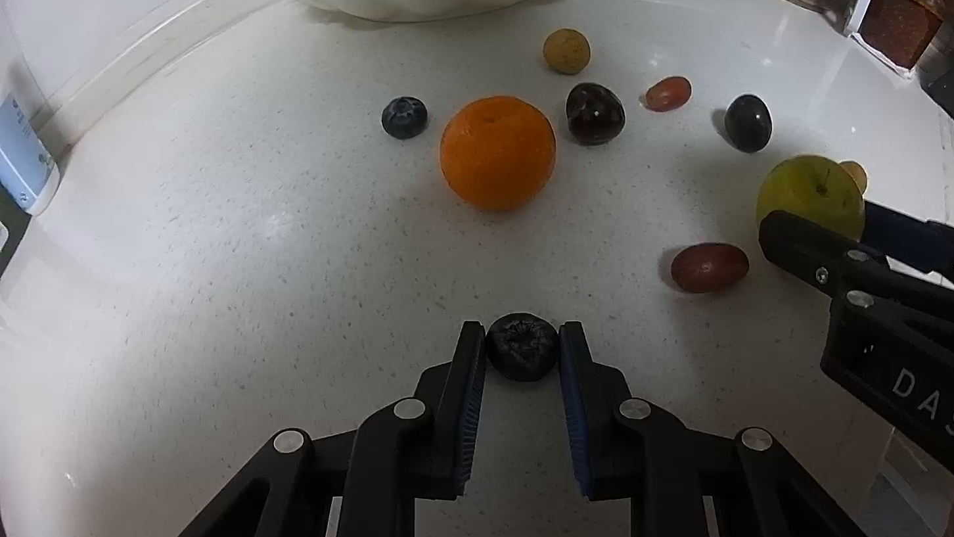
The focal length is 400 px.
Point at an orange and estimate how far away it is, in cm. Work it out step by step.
Location: (498, 146)
Edges: (439, 153), (554, 153)
Span in the image = 554 - 439 = 115 px
Physical span ≈ 4.5 cm
Depth = focal length * physical span / span in the image = 400 * 4.5 / 115 = 15.7 cm
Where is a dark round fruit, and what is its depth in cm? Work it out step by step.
Location: (520, 340)
Edges: (522, 313), (522, 381)
Span in the image = 381 - 313 = 68 px
Physical span ≈ 2.2 cm
Depth = focal length * physical span / span in the image = 400 * 2.2 / 68 = 12.9 cm
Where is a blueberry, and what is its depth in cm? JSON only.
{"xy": [403, 120], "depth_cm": 18.8}
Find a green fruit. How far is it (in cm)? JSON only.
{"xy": [812, 188], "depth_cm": 12.1}
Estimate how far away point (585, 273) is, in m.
0.155
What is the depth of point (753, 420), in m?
0.119
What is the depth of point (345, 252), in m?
0.158
